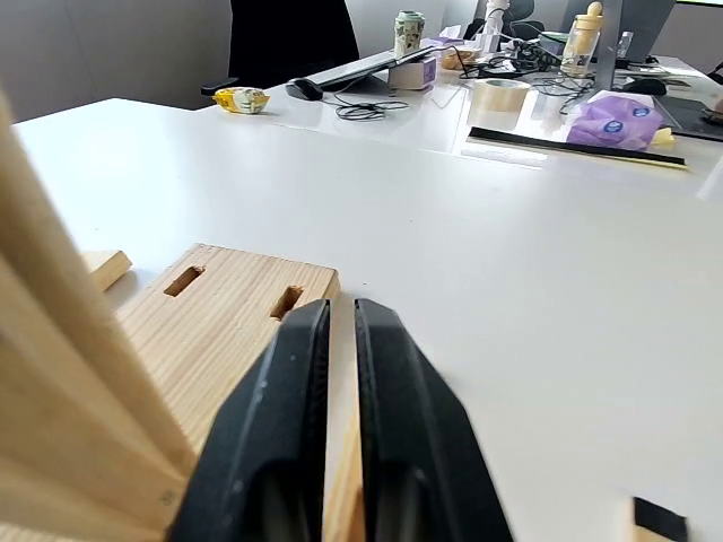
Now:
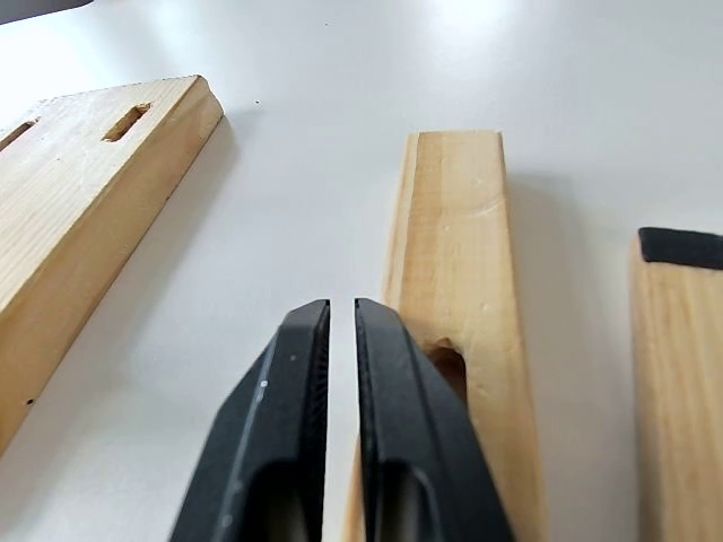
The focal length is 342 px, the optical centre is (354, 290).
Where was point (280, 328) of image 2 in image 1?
on the gripper
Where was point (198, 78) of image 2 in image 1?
[334, 272]
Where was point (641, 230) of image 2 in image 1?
[634, 499]
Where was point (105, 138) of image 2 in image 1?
[273, 315]
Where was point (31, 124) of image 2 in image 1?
[199, 272]
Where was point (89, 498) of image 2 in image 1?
out of view
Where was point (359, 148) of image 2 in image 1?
[446, 362]
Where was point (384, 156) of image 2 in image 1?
[465, 376]
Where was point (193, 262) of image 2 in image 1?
[329, 434]
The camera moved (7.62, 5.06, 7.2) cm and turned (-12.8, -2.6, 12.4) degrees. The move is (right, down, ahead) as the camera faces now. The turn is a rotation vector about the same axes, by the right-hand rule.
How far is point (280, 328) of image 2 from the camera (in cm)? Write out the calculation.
Same point in image 1: it moves with the camera, so can't triangulate
Depth by eye ≈ 7.9 cm
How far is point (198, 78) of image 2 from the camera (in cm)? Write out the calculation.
Same point in image 1: (334, 272)
Lens distortion: small
Without the rotation = (334, 272) rotated by (12.8, 2.6, -12.4) degrees = (337, 197)
Parallax in x = 337 − 198 = 139 px
Pixels from centre = 337 − 354 = -17 px
Depth = (focal length × move right − pixels from centre × move ahead) / parallax = (342 × 7.62 − (-17) × 7.2) / 139 = (2606.04 − (-122.4)) / 139 = 2728.44 / 139 = 19.6 cm
